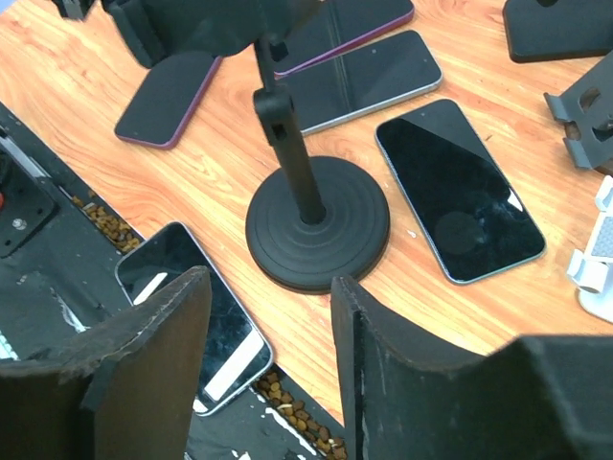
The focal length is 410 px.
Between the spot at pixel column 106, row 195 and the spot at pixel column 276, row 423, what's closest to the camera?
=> the spot at pixel column 276, row 423
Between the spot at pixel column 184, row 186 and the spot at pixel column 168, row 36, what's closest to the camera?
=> the spot at pixel column 168, row 36
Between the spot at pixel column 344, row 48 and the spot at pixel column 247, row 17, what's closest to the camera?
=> the spot at pixel column 247, row 17
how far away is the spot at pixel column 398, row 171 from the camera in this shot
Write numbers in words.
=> thirty-three centimetres
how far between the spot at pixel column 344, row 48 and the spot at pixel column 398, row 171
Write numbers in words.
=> fifteen centimetres
